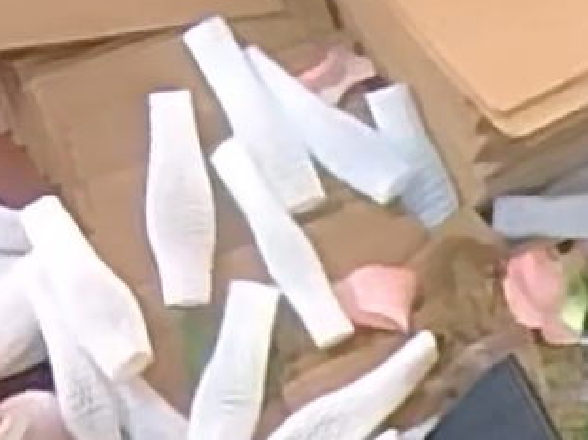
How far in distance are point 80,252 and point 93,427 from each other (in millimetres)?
79

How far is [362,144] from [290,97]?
39 mm

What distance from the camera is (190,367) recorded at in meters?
0.61

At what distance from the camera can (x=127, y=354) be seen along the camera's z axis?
593 mm

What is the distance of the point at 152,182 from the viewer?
0.64 m

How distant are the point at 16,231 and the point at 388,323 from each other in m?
0.17

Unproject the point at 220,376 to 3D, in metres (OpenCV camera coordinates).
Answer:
(-0.030, 0.064, 0.606)

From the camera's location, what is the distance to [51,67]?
2.157 ft

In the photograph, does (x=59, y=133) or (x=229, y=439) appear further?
(x=59, y=133)

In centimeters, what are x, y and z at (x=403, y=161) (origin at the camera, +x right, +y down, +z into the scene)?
(4.7, -2.5, 64.1)

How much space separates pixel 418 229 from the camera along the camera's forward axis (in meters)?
0.65

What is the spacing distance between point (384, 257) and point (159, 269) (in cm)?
9.7

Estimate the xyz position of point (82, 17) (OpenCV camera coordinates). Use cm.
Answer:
(-9.4, -9.0, 65.3)

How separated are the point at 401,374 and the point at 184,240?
0.357 ft

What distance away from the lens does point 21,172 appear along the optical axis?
69.3 cm

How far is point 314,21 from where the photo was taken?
68.1cm

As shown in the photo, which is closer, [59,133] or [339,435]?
[339,435]

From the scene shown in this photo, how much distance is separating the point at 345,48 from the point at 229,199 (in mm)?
95

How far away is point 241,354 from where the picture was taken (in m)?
0.61

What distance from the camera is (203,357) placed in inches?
23.94

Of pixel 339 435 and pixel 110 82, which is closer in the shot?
pixel 339 435
